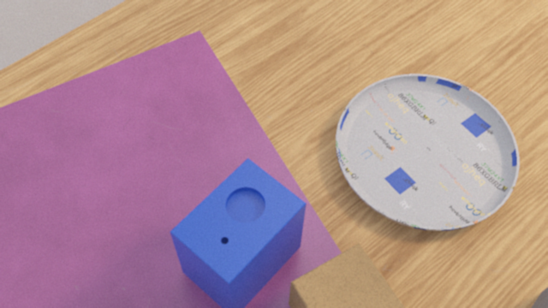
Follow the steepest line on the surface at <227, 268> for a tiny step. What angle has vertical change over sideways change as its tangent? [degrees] roughly 0°
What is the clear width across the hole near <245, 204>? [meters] roughly 0.02 m
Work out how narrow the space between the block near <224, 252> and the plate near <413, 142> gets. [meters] roughly 0.05 m
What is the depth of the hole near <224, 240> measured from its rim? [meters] roughly 0.01 m
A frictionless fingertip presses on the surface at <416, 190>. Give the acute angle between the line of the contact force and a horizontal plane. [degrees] roughly 90°
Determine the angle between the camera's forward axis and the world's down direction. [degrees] roughly 31°
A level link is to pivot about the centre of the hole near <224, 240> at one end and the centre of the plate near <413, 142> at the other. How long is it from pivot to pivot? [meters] roughly 0.17 m
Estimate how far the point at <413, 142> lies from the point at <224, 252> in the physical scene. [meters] roughly 0.19 m
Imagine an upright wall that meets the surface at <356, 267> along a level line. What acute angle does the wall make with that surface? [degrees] roughly 90°
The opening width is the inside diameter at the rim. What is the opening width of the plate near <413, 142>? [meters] roughly 0.13 m
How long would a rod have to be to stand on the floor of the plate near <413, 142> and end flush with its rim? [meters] roughly 0.01 m
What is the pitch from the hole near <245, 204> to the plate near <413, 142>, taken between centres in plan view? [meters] roughly 0.15 m
